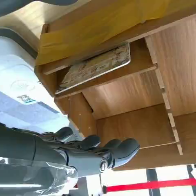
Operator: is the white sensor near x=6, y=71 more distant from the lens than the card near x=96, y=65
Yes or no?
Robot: yes
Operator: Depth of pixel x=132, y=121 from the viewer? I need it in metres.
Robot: 0.232 m, roughly.
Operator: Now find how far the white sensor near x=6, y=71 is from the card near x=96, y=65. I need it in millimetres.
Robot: Around 145 mm, point to point.
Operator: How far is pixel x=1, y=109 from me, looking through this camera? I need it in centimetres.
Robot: Approximately 196.0 cm.
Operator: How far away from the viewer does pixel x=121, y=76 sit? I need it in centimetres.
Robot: About 15.1 cm.
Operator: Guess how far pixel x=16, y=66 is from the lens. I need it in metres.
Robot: The depth is 0.207 m.
